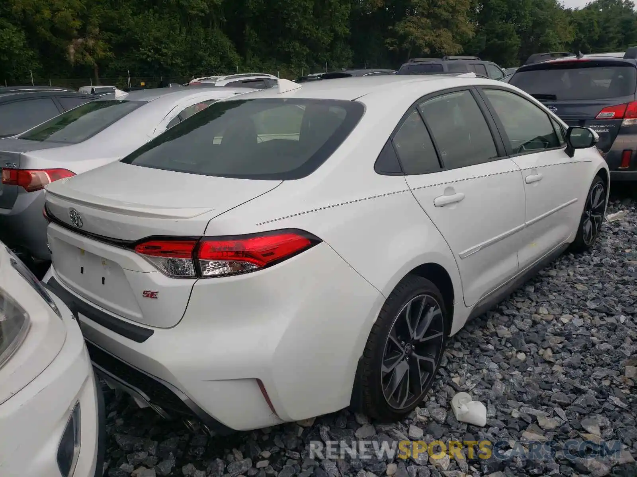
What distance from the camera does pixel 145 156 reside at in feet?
8.89

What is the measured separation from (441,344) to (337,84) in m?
1.56

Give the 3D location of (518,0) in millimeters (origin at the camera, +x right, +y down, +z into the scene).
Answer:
(19727, -23535, 51344)

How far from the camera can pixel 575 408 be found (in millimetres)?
2623

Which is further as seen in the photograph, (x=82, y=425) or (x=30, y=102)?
(x=30, y=102)

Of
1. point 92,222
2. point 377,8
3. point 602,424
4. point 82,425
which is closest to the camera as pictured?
point 82,425

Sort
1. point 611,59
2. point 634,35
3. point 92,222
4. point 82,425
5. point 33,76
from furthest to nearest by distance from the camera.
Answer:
point 634,35, point 33,76, point 611,59, point 92,222, point 82,425

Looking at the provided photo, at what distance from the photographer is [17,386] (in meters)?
1.37

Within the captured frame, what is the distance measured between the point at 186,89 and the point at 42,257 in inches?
102

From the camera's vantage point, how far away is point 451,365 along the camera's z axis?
9.87 ft

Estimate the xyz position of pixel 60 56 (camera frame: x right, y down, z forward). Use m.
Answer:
(-15.02, -10.61, 30.33)

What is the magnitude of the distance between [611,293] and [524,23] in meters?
56.2

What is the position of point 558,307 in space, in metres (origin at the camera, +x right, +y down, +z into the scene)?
(1.68, 0.49, 3.65)

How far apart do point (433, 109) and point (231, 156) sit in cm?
112

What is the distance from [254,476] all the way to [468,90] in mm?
2408

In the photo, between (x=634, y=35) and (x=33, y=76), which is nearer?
(x=33, y=76)

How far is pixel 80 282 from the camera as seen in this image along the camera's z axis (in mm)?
2277

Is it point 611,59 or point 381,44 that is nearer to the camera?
point 611,59

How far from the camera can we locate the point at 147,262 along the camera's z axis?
1907mm

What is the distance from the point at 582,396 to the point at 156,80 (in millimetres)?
32248

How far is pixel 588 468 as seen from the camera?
2232 mm

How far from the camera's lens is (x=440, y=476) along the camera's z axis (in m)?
2.22

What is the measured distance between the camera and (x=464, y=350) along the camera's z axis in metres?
3.18
